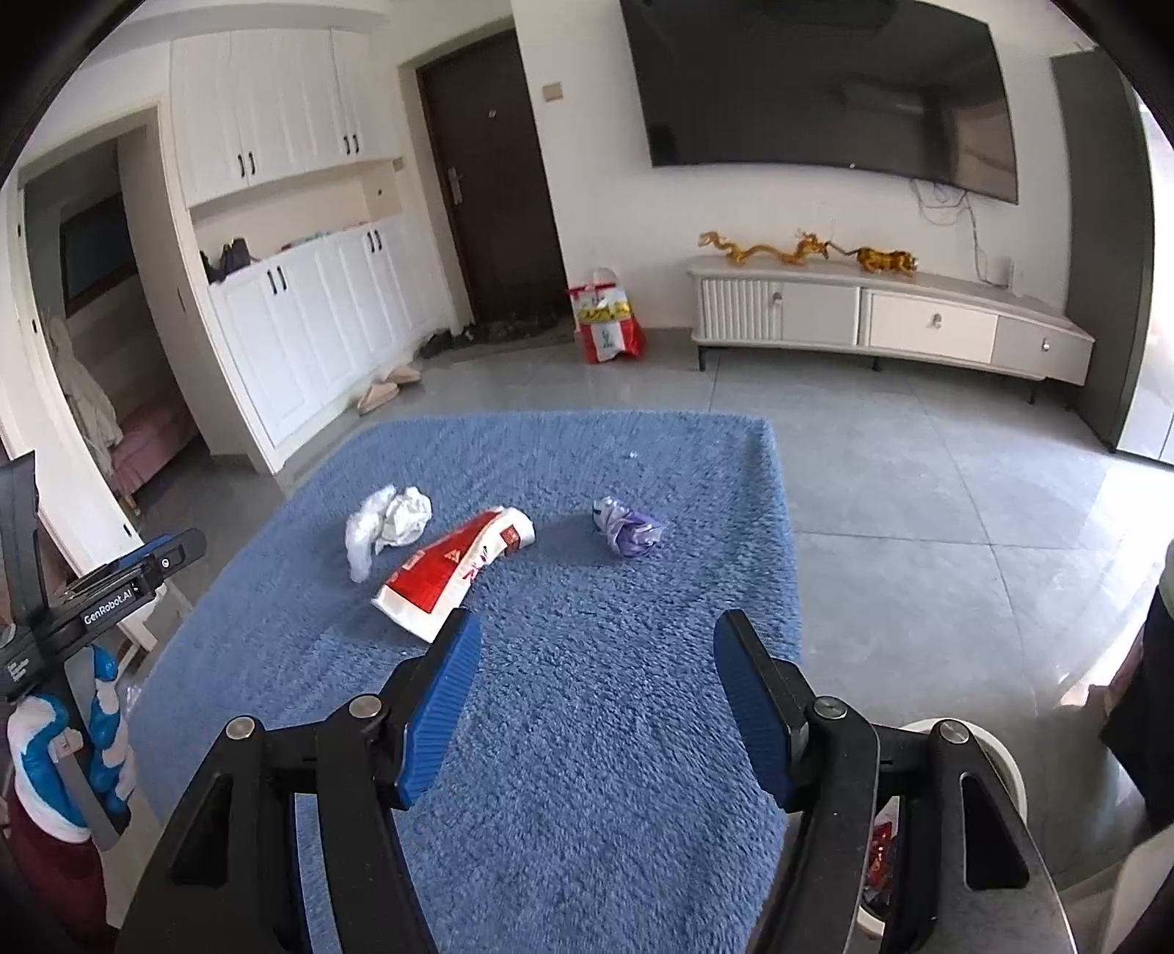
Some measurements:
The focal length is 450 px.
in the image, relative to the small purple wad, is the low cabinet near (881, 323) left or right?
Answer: right
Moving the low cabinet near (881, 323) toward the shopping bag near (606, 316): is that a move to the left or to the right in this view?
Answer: left
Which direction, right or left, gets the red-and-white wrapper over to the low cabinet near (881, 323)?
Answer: right
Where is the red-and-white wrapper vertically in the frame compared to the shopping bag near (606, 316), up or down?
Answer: down
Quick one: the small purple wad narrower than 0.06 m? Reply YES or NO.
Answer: YES
